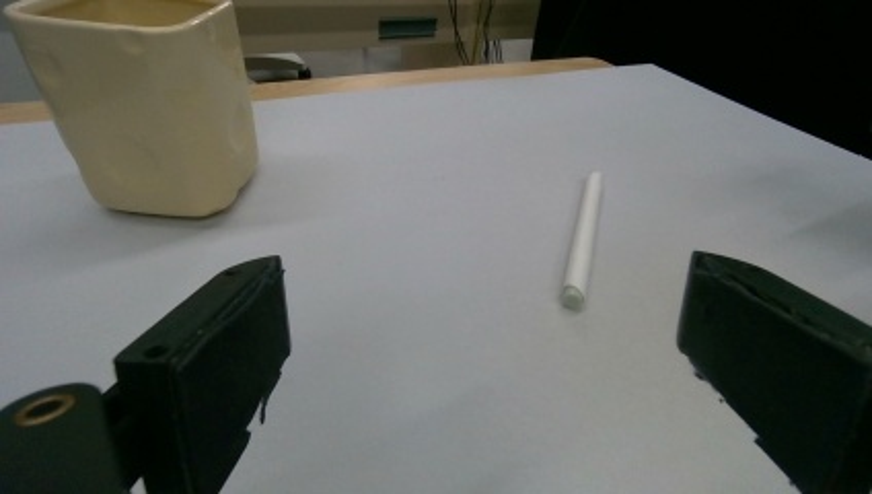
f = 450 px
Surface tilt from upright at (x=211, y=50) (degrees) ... 0
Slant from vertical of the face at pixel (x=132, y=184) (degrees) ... 1
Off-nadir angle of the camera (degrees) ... 50
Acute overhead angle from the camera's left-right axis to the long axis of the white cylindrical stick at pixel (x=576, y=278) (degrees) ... 70
